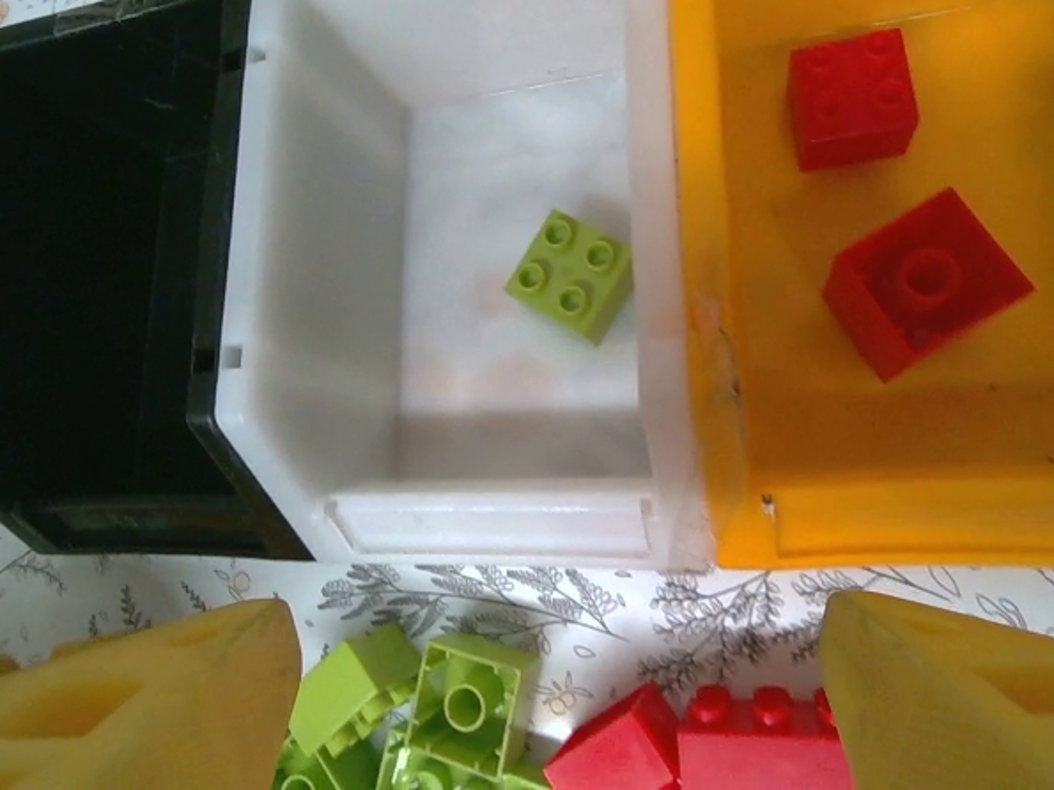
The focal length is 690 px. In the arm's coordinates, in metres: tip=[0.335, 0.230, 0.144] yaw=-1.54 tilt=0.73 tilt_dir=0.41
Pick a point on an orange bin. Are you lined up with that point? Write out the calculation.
Orange bin: pixel (984, 479)
Where the gripper would land if it went straight down: (671, 577)
Gap right in the image: about 0.074 m
Gap up in the image: about 0.022 m
Image right, in the arm's axes = (cos(yaw), sin(yaw)) = (cos(-1.54), sin(-1.54)) = (0.031, -1.000)
Image up, in the arm's axes = (-sin(yaw), cos(yaw)) = (1.000, 0.031)
Move = gap right * image right + gap up * image up = 0.074 * (0.031, -1.000) + 0.022 * (1.000, 0.031) = (0.024, -0.073) m
Goal = tip + move = (0.335, 0.230) + (0.024, -0.073) = (0.359, 0.157) m
Distance to move = sqrt(0.024^2 + (-0.073)^2) = 0.077 m
Lined up (within 0.02 m)? 0.077 >= 0.02, so no
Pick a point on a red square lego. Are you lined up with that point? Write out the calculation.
Red square lego: pixel (854, 112)
Where the gripper would land if it went straight down: (671, 577)
Gap right in the image: about 0.060 m
Gap up in the image: about 0.128 m
Image right, in the arm's axes = (cos(yaw), sin(yaw)) = (cos(-1.54), sin(-1.54)) = (0.031, -1.000)
Image up, in the arm's axes = (-sin(yaw), cos(yaw)) = (1.000, 0.031)
Move = gap right * image right + gap up * image up = 0.060 * (0.031, -1.000) + 0.128 * (1.000, 0.031) = (0.130, -0.056) m
Goal = tip + move = (0.335, 0.230) + (0.130, -0.056) = (0.465, 0.174) m
Distance to move = sqrt(0.130^2 + (-0.056)^2) = 0.142 m
Lined up (within 0.02 m)? 0.142 >= 0.02, so no
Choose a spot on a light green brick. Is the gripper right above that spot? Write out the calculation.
Light green brick: pixel (571, 277)
Where the gripper would land if it went straight down: (671, 577)
Gap right in the image: about -0.027 m
Gap up in the image: about 0.090 m
Image right, in the arm's axes = (cos(yaw), sin(yaw)) = (cos(-1.54), sin(-1.54)) = (0.031, -1.000)
Image up, in the arm's axes = (-sin(yaw), cos(yaw)) = (1.000, 0.031)
Move = gap right * image right + gap up * image up = -0.027 * (0.031, -1.000) + 0.090 * (1.000, 0.031) = (0.089, 0.030) m
Goal = tip + move = (0.335, 0.230) + (0.089, 0.030) = (0.424, 0.260) m
Distance to move = sqrt(0.089^2 + 0.030^2) = 0.094 m
Lined up (within 0.02 m)? 0.094 >= 0.02, so no
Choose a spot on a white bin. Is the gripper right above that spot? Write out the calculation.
White bin: pixel (449, 91)
Where the gripper would land if it went straight down: (671, 577)
Gap right in the image: about -0.075 m
Gap up in the image: about 0.172 m
Image right, in the arm's axes = (cos(yaw), sin(yaw)) = (cos(-1.54), sin(-1.54)) = (0.031, -1.000)
Image up, in the arm's axes = (-sin(yaw), cos(yaw)) = (1.000, 0.031)
Move = gap right * image right + gap up * image up = -0.075 * (0.031, -1.000) + 0.172 * (1.000, 0.031) = (0.170, 0.080) m
Goal = tip + move = (0.335, 0.230) + (0.170, 0.080) = (0.505, 0.310) m
Distance to move = sqrt(0.170^2 + 0.080^2) = 0.188 m
Lined up (within 0.02 m)? 0.188 >= 0.02, so no
